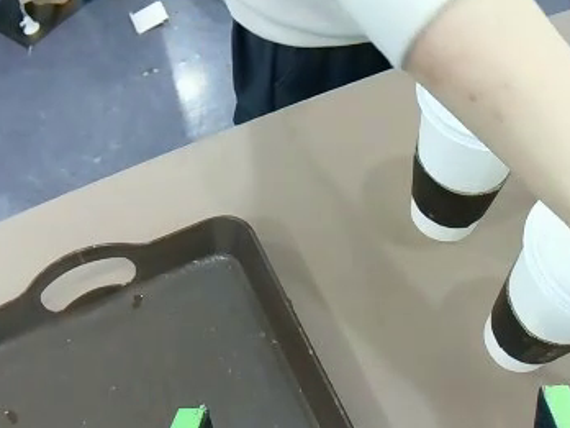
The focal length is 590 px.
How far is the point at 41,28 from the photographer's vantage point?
190.2 cm

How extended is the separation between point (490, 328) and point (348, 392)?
119mm

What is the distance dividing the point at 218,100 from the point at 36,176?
574 mm

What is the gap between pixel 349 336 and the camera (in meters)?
0.458

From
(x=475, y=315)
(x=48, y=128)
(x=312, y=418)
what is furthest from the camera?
(x=48, y=128)

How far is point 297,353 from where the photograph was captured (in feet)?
1.435

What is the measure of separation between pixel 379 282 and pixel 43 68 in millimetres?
1694

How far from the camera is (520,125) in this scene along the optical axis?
10.07 inches

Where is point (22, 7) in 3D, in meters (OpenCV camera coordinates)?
(-0.917, -0.726, 1.854)

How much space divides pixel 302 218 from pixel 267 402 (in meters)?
0.161

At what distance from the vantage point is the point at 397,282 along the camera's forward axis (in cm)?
47.9

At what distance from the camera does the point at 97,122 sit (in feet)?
5.552

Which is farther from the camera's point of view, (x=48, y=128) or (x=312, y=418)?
(x=48, y=128)

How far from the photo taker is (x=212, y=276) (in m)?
0.488

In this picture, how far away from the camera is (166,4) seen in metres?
1.938

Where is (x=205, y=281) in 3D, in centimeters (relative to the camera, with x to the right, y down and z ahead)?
(-6.6, 5.5, 48.5)

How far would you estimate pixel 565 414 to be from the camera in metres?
0.110

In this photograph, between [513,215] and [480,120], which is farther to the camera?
[513,215]

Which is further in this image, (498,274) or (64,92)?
(64,92)

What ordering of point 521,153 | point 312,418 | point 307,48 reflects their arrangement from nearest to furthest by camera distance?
point 521,153 → point 312,418 → point 307,48

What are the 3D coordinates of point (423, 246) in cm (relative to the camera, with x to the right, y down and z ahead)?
(11.8, 2.8, 49.5)

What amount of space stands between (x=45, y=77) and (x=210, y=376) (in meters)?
1.636

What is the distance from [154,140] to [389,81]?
116.2cm
